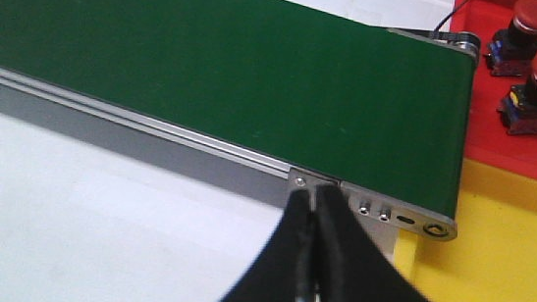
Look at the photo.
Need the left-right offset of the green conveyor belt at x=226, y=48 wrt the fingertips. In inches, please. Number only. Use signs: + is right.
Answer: -2.8
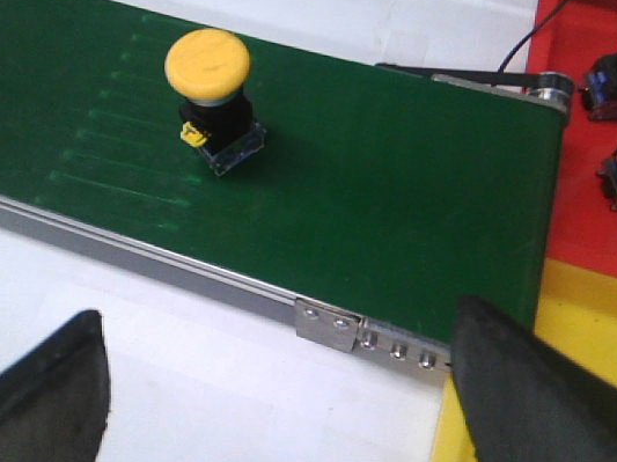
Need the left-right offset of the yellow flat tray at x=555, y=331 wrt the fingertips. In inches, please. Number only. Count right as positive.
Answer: 6.3
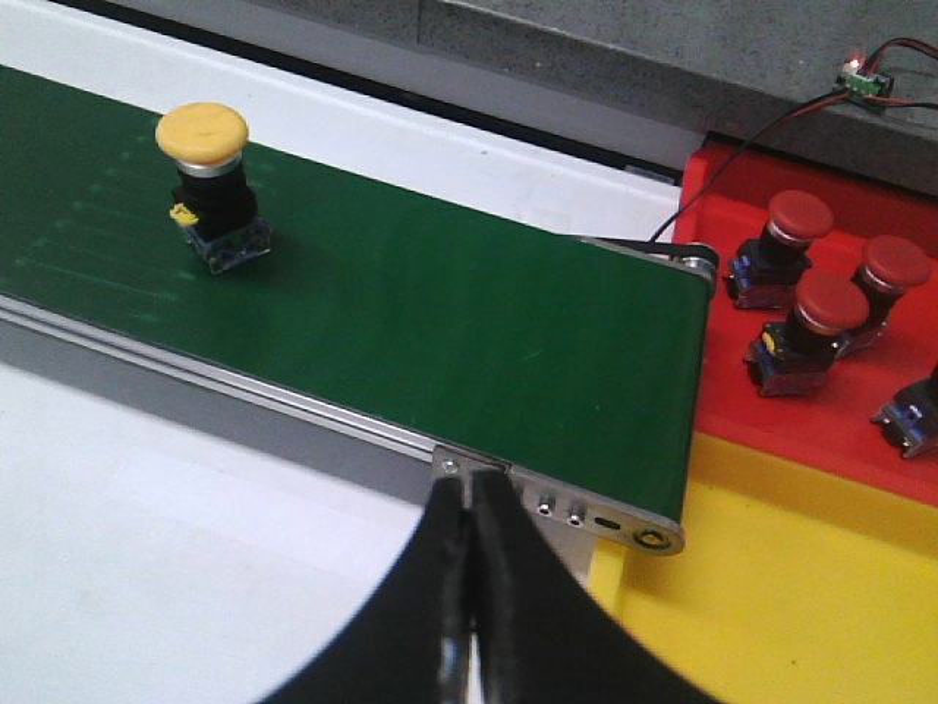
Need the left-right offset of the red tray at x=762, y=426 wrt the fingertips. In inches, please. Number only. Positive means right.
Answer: 6.7
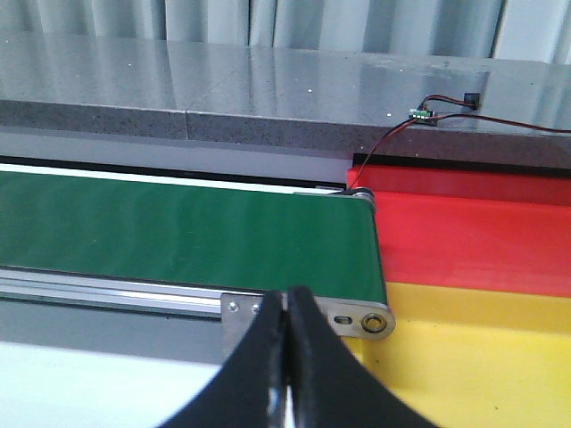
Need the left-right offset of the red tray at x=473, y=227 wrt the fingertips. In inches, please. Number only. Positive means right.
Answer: 8.4
